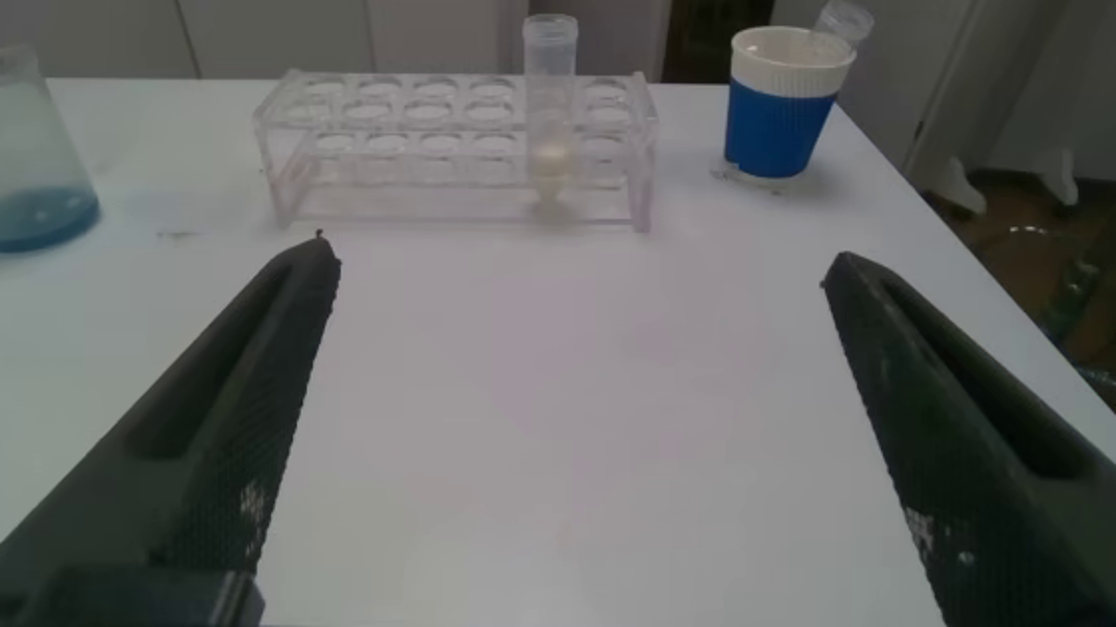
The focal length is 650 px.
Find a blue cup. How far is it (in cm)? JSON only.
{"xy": [792, 62], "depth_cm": 43.6}
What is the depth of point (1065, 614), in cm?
6.6
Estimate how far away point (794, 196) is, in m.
0.447
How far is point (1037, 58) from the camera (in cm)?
164.4
